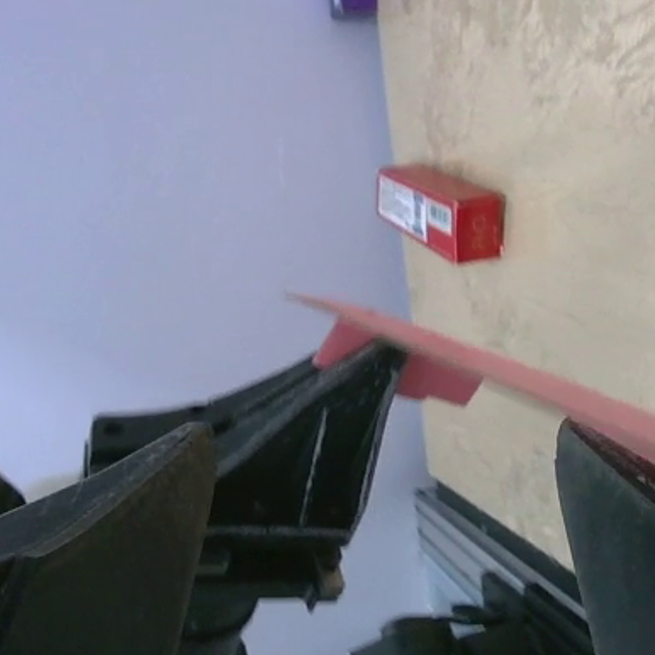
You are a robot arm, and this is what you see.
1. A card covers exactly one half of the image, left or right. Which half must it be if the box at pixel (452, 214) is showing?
left
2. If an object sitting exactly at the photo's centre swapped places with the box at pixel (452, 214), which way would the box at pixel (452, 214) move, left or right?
left
